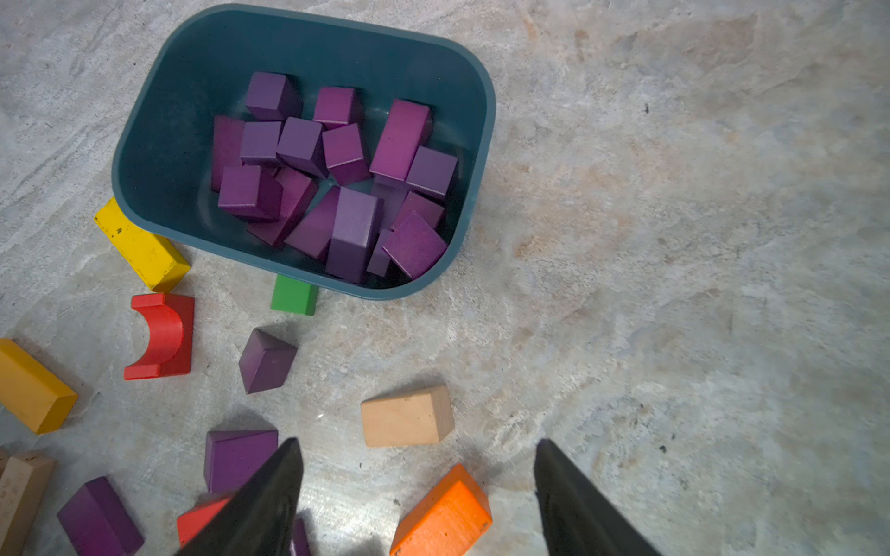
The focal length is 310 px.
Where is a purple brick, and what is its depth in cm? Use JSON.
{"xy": [273, 101], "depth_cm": 23.9}
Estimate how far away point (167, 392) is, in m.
0.245
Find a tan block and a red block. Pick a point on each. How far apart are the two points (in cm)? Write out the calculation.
Tan block: pixel (406, 420), depth ≈ 20.8 cm
Red block: pixel (168, 309), depth ≈ 23.6 cm
Difference in the image plane ≈ 19.2 cm
Depth difference = 23.6 − 20.8 = 2.8 cm
Straight-line distance = √(difference in the image plane² + depth difference²) = √(19.2² + 2.8²) = 19.4 cm
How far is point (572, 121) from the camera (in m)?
0.248
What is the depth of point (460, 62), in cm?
19.7
